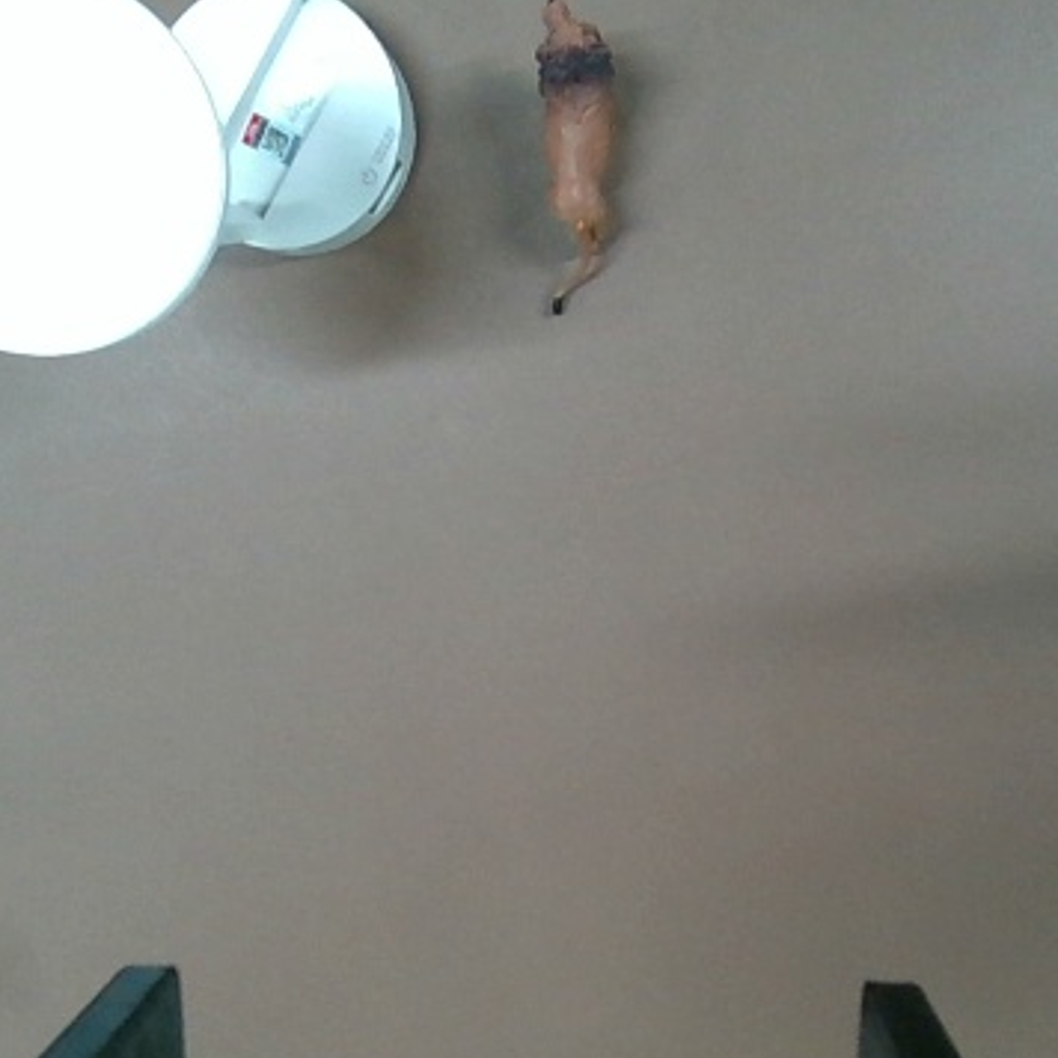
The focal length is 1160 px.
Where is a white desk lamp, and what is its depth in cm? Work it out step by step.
Position in the image: (46, 153)
Edges: (106, 343), (135, 2)
Size in pixels = √((135 - 106)² + (343 - 2)²) = 342 px
Real size ≈ 10.4 cm
Distance from the camera = focal length · real size / size in pixels = 1160 · 10.4 / 342 = 35.3 cm
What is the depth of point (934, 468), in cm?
59.2
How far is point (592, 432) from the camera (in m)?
0.59
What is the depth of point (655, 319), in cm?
57.8
